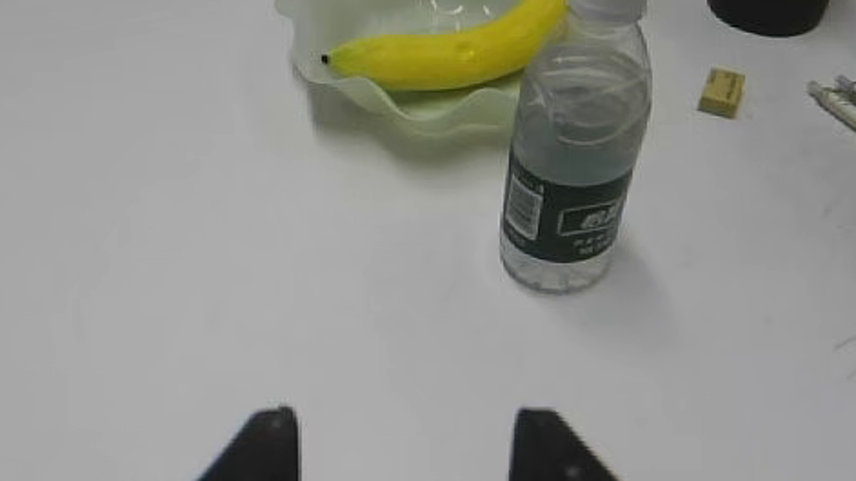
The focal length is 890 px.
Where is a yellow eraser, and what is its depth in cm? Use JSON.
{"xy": [722, 86], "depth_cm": 55.4}
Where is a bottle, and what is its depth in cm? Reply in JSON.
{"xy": [586, 93], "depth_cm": 37.3}
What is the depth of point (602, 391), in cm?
41.5
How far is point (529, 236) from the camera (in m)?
0.43
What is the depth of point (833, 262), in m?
0.47
